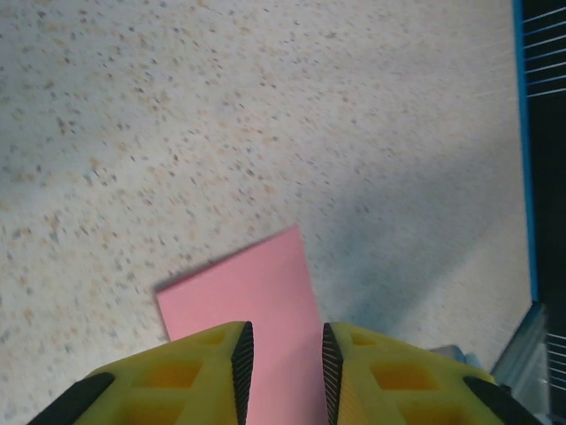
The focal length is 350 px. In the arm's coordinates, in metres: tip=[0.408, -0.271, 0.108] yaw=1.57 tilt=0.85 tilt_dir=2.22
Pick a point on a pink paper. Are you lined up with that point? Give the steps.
Pink paper: pixel (260, 287)
Going straight down, the gripper lands at: (155, 283)
Error right in the picture ≈ 0.063 m
Error up in the picture ≈ -0.011 m
Picture right, in the arm's axes = (cos(yaw), sin(yaw)) = (cos(1.57), sin(1.57)) = (0.001, 1.000)
Picture up, in the arm's axes = (-sin(yaw), cos(yaw)) = (-1.000, 0.001)
Move = error right × picture right + error up × picture up = 0.063 × (0.001, 1.000) + (-0.011) × (-1.000, 0.001) = (0.011, 0.063) m
Goal = tip + move = (0.408, -0.271) + (0.011, 0.063) = (0.419, -0.208) m
Distance to move = √(0.011² + 0.063²) = 0.064 m
Lined up (within 0.02 m)? 0.064 ≥ 0.02, so no
